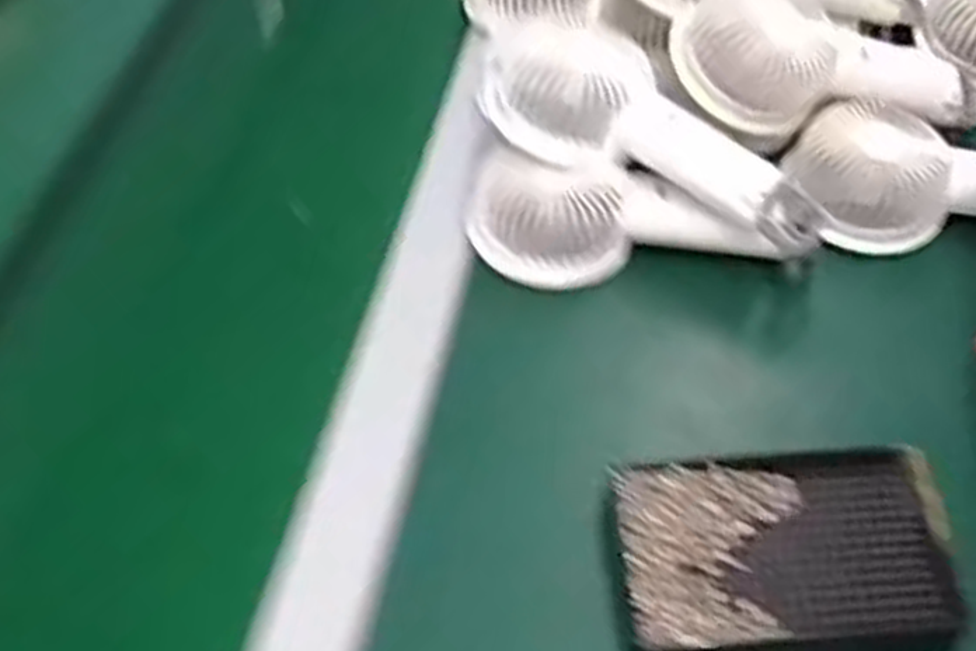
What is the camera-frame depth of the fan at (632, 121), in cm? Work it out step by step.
Edges: (480, 82), (823, 218)
Real size parallel to the image plane ≈ 19.5 cm
Size in pixels = √((823 − 480)² + (218 − 82)²) = 369 px
Focal length ≈ 1110 px
Depth = focal length × real size / size in pixels = 1110 × 19.5 / 369 = 58.7 cm
